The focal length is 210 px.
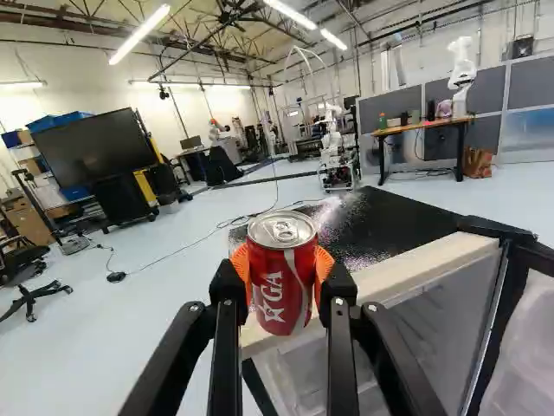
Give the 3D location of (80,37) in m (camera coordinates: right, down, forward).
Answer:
(-4.719, -4.124, 4.442)

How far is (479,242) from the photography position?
0.327 m

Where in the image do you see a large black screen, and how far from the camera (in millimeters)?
(93, 154), 3010 millimeters

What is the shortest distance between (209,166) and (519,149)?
19.078ft

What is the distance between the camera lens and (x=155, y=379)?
0.279 ft

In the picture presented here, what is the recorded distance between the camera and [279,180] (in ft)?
14.840

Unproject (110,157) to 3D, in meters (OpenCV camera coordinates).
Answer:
(-2.637, -0.908, 3.055)

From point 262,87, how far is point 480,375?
894.5 cm

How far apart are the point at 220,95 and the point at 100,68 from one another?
10.588 feet

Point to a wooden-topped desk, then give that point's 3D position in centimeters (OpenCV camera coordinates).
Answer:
[420,127], at (158.7, -106.6, 243.1)

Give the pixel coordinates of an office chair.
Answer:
[30,295]

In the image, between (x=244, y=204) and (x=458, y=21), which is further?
(x=458, y=21)

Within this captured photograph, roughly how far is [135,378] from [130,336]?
373 mm

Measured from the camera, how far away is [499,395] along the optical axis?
34.1 centimetres

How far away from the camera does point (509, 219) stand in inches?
63.64

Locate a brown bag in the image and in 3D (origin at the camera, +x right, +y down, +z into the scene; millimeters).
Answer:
[477,163], at (2228, -636, 2374)

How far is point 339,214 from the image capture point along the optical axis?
540 mm

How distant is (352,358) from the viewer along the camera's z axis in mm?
95

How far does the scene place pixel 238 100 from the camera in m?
7.706

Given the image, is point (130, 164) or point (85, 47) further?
point (85, 47)
